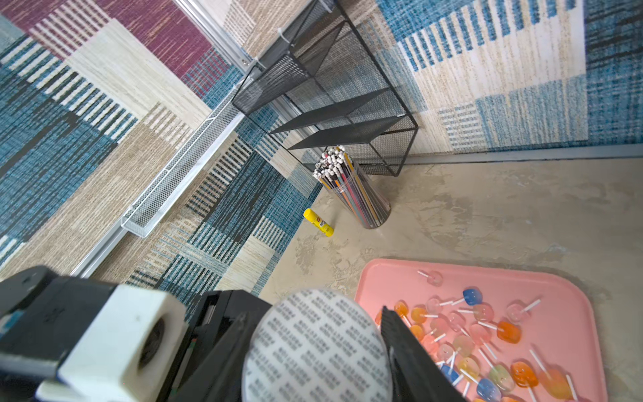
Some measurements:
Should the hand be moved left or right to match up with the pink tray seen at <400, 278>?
Right, as far as I can tell.
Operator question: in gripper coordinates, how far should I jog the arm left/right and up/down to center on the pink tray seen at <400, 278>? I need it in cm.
Move the gripper 15.0 centimeters to the right and 21.9 centimeters down.
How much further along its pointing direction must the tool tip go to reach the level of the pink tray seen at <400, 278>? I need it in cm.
I'd say 24.9 centimeters.
